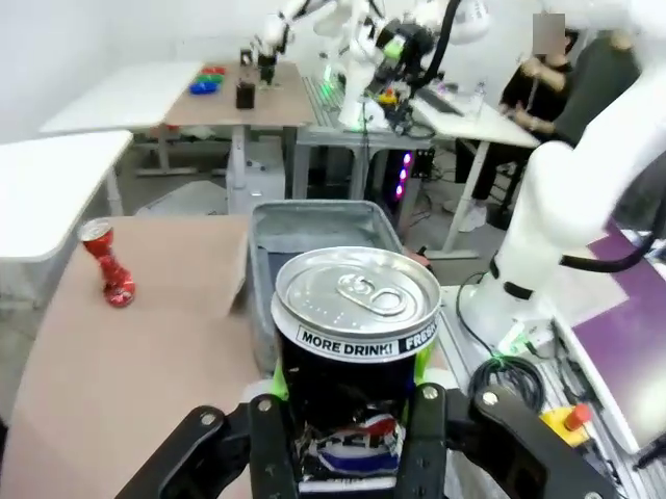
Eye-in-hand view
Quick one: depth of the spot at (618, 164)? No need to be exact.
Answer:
Roughly 404 millimeters.
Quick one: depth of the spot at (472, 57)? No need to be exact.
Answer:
Roughly 2971 millimeters.
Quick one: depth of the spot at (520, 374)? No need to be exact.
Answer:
Roughly 633 millimeters.
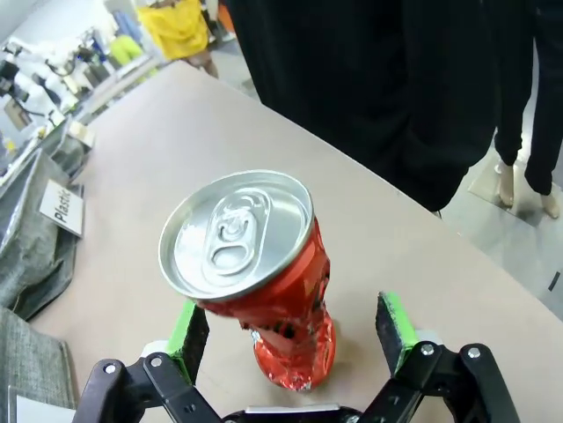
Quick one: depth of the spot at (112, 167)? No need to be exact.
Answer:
Roughly 514 millimeters.
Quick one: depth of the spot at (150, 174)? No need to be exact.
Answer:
Roughly 428 millimeters.
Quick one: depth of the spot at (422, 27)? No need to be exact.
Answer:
Roughly 272 millimeters.
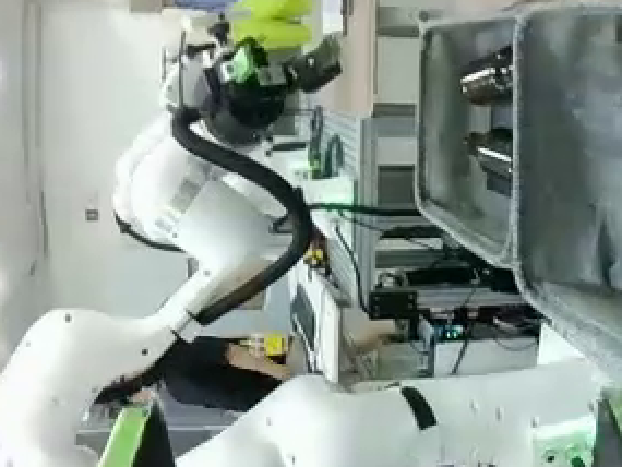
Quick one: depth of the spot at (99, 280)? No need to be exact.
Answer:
Roughly 5933 millimeters.
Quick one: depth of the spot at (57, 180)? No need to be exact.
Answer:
Roughly 5746 millimeters.
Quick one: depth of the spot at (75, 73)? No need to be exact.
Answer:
Roughly 5643 millimeters.
